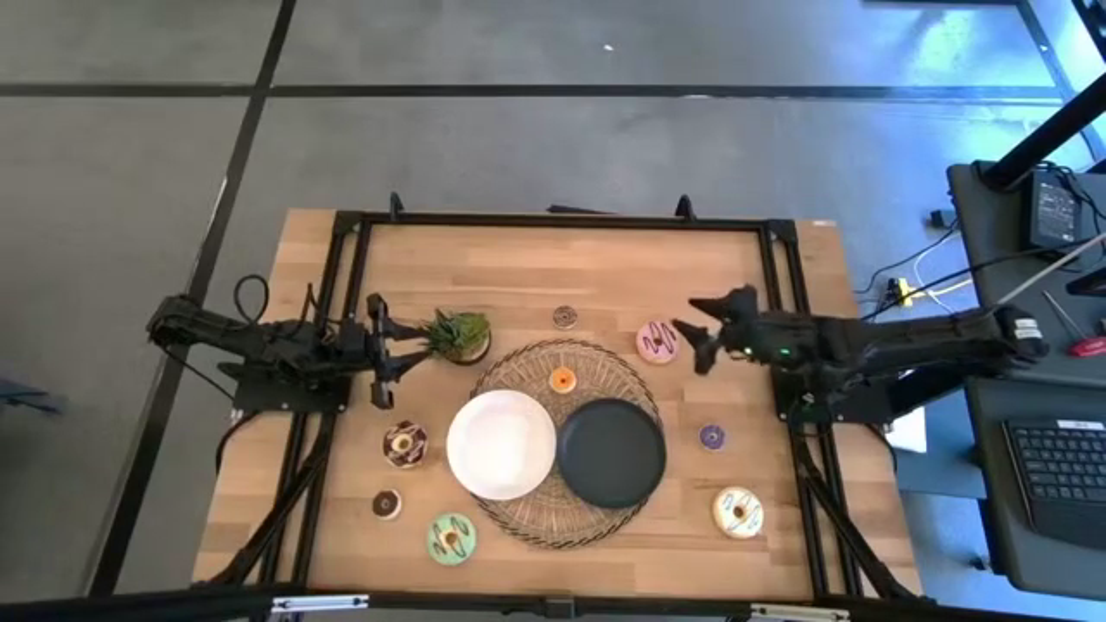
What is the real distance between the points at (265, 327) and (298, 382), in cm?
10.6
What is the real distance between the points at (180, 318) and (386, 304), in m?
0.32
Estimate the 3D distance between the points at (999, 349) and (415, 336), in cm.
84.9
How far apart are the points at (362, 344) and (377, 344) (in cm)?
6.2
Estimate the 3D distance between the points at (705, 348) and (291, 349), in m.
0.61
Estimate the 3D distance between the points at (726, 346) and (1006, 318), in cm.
38.6
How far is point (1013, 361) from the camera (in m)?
0.77
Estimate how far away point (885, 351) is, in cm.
79.6
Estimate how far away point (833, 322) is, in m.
0.81
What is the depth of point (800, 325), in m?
0.75
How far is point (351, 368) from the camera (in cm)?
85.9
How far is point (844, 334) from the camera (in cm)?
79.6
